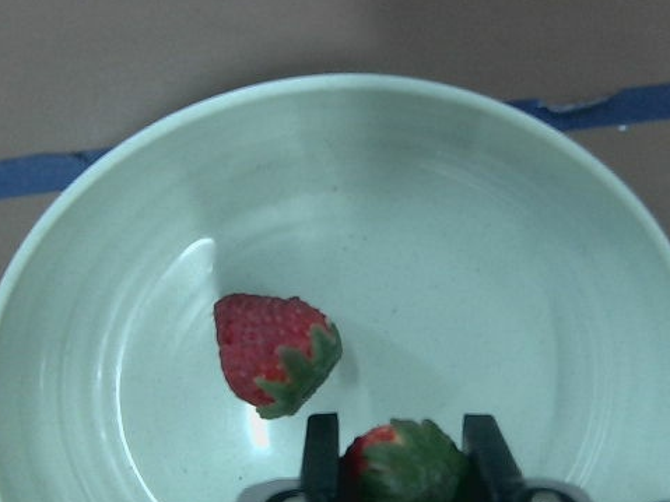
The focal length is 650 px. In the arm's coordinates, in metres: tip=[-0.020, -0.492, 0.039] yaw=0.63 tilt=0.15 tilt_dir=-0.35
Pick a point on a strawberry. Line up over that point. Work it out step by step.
Strawberry: at (279, 344)
Spot straight below the gripper: (403, 452)
Offset right in the picture: about -0.029 m
Offset up in the picture: about 0.025 m
Picture right, in the arm's axes = (cos(yaw), sin(yaw)) = (cos(0.63), sin(0.63)) = (0.808, 0.589)
Picture up, in the arm's axes = (-sin(yaw), cos(yaw)) = (-0.589, 0.808)
Move = offset right * picture right + offset up * picture up = -0.029 * (0.808, 0.589) + 0.025 * (-0.589, 0.808) = (-0.038, 0.003) m
Target = tip + move = (-0.020, -0.492) + (-0.038, 0.003) = (-0.058, -0.489) m
Distance to move = sqrt((-0.038)^2 + 0.003^2) = 0.038 m
Already lined up (within 0.02 m)? 0.038 >= 0.02, so no
